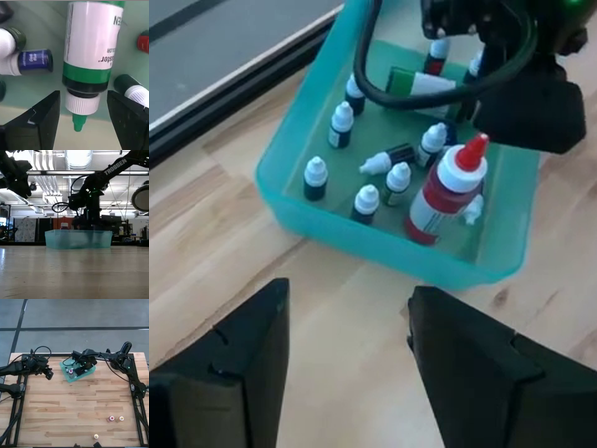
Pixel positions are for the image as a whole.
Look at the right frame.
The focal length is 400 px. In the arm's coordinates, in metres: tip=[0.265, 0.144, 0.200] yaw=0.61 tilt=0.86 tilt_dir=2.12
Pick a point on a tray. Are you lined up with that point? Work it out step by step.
Tray: at (503, 255)
Where the gripper would land if lowered straight down: (314, 390)
Error right in the image ~ 0.129 m
Error up in the image ~ 0.082 m
Image right, in the arm's axes = (cos(yaw), sin(yaw)) = (cos(0.61), sin(0.61)) = (0.820, 0.573)
Image up, in the arm's axes = (-sin(yaw), cos(yaw)) = (-0.573, 0.820)
Move = error right * image right + error up * image up = 0.129 * (0.820, 0.573) + 0.082 * (-0.573, 0.820) = (0.059, 0.141) m
Goal = tip + move = (0.265, 0.144) + (0.059, 0.141) = (0.324, 0.285) m
Length of the move = sqrt(0.059**2 + 0.141**2) = 0.153 m
Lined up (within 0.02 m)? 0.153 >= 0.02, so no
